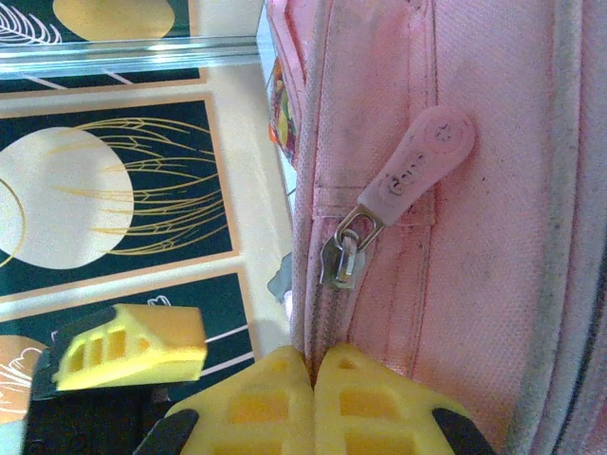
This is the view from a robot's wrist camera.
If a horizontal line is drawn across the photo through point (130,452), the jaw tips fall above it.
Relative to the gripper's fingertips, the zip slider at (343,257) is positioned 0.007 meters to the right, 0.030 meters up and 0.005 meters forward.
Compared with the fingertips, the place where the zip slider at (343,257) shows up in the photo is higher.
